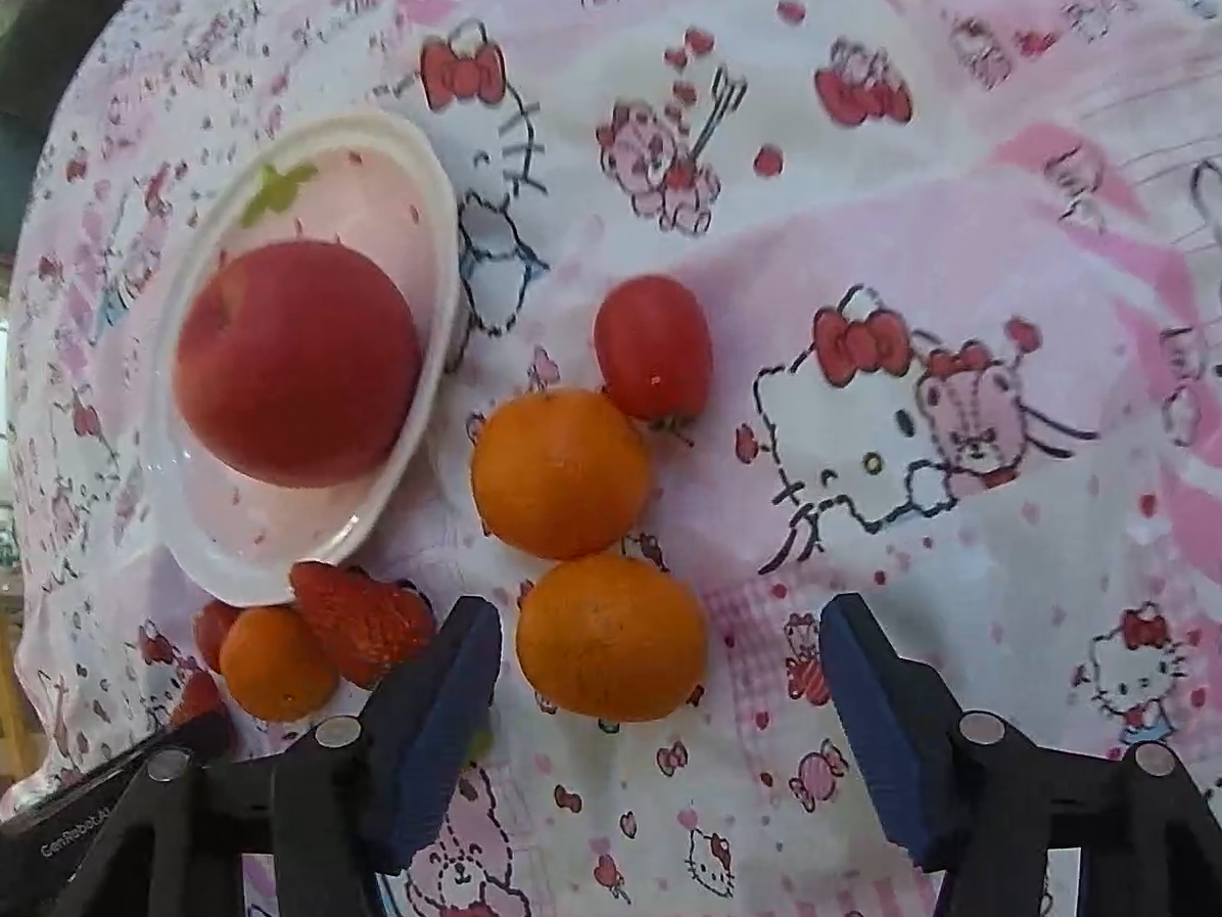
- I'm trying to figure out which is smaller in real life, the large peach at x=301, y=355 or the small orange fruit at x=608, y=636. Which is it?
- The small orange fruit
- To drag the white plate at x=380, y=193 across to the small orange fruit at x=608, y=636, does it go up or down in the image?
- Down
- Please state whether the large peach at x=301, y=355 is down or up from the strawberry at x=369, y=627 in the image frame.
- Up
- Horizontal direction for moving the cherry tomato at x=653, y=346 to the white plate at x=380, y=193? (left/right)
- Left
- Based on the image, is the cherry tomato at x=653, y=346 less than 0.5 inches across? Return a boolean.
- False
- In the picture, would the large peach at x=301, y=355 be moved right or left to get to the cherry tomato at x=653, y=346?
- Right
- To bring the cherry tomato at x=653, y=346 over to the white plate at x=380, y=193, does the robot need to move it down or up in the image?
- Up
